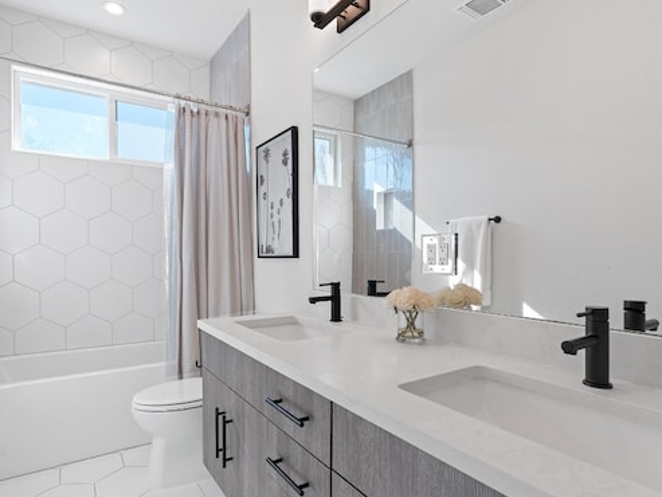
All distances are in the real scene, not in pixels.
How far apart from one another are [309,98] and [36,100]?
207cm

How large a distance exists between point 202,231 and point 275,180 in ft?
1.80

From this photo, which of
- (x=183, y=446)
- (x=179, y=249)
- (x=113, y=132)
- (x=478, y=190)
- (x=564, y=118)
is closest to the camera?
(x=564, y=118)

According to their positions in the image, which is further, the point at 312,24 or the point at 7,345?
the point at 7,345

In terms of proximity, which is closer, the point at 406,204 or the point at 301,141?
the point at 406,204

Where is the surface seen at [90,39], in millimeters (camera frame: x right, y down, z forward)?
(-1697, -1468, 2722)

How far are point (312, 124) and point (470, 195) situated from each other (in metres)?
0.99

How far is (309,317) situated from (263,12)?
1.83m

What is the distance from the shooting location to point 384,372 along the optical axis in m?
0.93

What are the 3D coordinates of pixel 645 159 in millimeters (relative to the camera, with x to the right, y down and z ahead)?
(650, -184, 846)

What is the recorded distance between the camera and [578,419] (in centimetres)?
80

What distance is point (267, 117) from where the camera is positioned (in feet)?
7.67

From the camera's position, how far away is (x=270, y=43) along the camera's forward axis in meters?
2.29

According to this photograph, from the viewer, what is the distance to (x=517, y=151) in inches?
43.2

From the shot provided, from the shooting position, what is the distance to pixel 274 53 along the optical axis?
2249mm

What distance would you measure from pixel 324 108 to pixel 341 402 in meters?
1.44

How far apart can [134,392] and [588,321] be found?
2278 mm

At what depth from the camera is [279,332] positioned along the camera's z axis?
1.76m

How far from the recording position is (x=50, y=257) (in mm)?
2591

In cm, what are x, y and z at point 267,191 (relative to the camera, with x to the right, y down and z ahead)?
(-38, -34, 232)

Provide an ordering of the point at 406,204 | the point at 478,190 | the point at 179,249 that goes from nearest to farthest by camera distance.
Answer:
the point at 478,190 → the point at 406,204 → the point at 179,249

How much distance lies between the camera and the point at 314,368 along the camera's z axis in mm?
966

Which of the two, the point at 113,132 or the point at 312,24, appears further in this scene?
the point at 113,132
